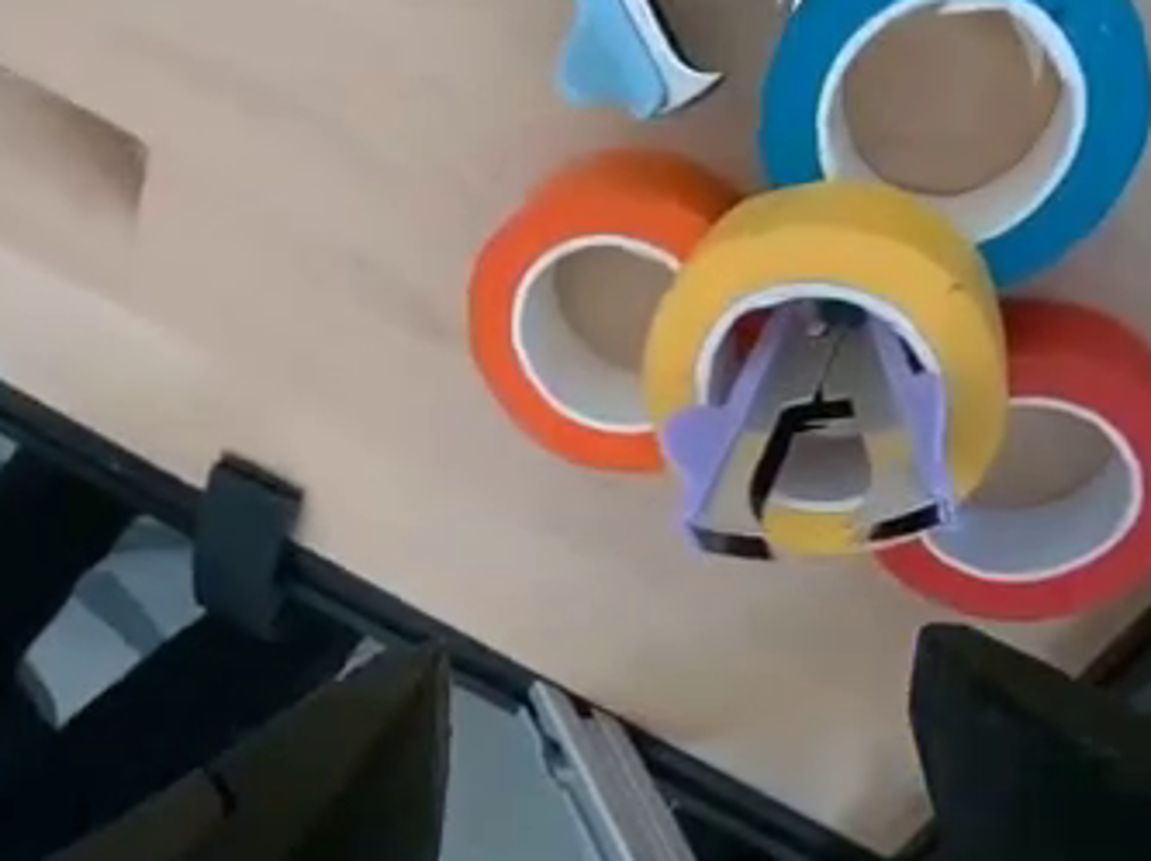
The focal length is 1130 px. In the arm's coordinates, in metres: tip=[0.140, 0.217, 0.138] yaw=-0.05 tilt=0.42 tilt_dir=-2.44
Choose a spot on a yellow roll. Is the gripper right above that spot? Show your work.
Yellow roll: at (824, 354)
Going straight down, the gripper lands at: (815, 280)
Offset right in the image ~ 0.003 m
Offset up in the image ~ -0.015 m
Image right, in the arm's axes = (cos(yaw), sin(yaw)) = (cos(-0.05), sin(-0.05)) = (0.999, -0.050)
Image up, in the arm's axes = (-sin(yaw), cos(yaw)) = (0.050, 0.999)
Move = offset right * image right + offset up * image up = 0.003 * (0.999, -0.050) + (-0.015) * (0.050, 0.999) = (0.002, -0.015) m
Target = tip + move = (0.140, 0.217) + (0.002, -0.015) = (0.142, 0.202) m
Distance to move = sqrt(0.002**2 + (-0.015)**2) = 0.015 m
Lined up (within 0.02 m)? 0.015 < 0.02, so yes
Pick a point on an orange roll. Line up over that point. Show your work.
Orange roll: at (592, 316)
Going straight down, the gripper lands at: (815, 280)
Offset right in the image ~ -0.050 m
Offset up in the image ~ -0.039 m
Image right, in the arm's axes = (cos(yaw), sin(yaw)) = (cos(-0.05), sin(-0.05)) = (0.999, -0.050)
Image up, in the arm's axes = (-sin(yaw), cos(yaw)) = (0.050, 0.999)
Move = offset right * image right + offset up * image up = -0.050 * (0.999, -0.050) + (-0.039) * (0.050, 0.999) = (-0.052, -0.036) m
Target = tip + move = (0.140, 0.217) + (-0.052, -0.036) = (0.088, 0.181) m
Distance to move = sqrt((-0.052)**2 + (-0.036)**2) = 0.063 m
Lined up already (within 0.02 m)? 0.063 >= 0.02, so no
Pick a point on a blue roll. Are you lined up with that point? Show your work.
Blue roll: at (959, 91)
Going straight down, the gripper lands at: (815, 280)
Offset right in the image ~ 0.016 m
Offset up in the image ~ 0.016 m
Image right, in the arm's axes = (cos(yaw), sin(yaw)) = (cos(-0.05), sin(-0.05)) = (0.999, -0.050)
Image up, in the arm's axes = (-sin(yaw), cos(yaw)) = (0.050, 0.999)
Move = offset right * image right + offset up * image up = 0.016 * (0.999, -0.050) + 0.016 * (0.050, 0.999) = (0.017, 0.015) m
Target = tip + move = (0.140, 0.217) + (0.017, 0.015) = (0.157, 0.232) m
Distance to move = sqrt(0.017**2 + 0.015**2) = 0.023 m
Lined up (within 0.02 m)? 0.023 >= 0.02, so no
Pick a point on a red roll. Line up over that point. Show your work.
Red roll: at (1059, 475)
Going straight down, the gripper lands at: (815, 280)
Offset right in the image ~ 0.052 m
Offset up in the image ~ -0.057 m
Image right, in the arm's axes = (cos(yaw), sin(yaw)) = (cos(-0.05), sin(-0.05)) = (0.999, -0.050)
Image up, in the arm's axes = (-sin(yaw), cos(yaw)) = (0.050, 0.999)
Move = offset right * image right + offset up * image up = 0.052 * (0.999, -0.050) + (-0.057) * (0.050, 0.999) = (0.049, -0.060) m
Target = tip + move = (0.140, 0.217) + (0.049, -0.060) = (0.189, 0.157) m
Distance to move = sqrt(0.049**2 + (-0.060)**2) = 0.077 m
Lined up already (within 0.02 m)? 0.077 >= 0.02, so no
